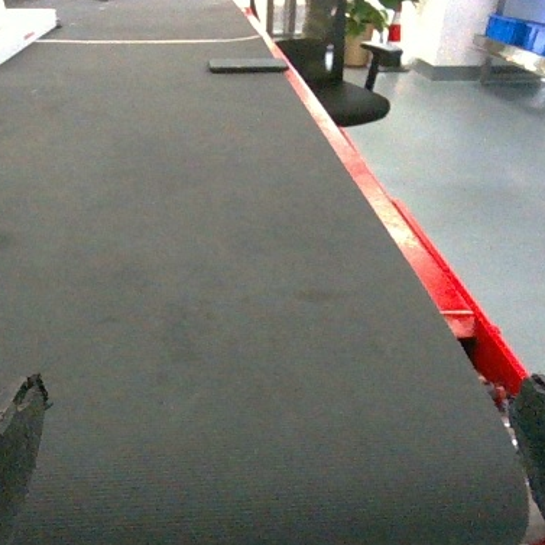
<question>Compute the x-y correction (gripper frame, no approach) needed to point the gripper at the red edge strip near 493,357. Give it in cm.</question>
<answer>Move 20.3 centimetres to the right and 23.0 centimetres down.</answer>
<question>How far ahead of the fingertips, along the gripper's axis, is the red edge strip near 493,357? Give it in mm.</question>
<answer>291 millimetres along the approach axis.</answer>
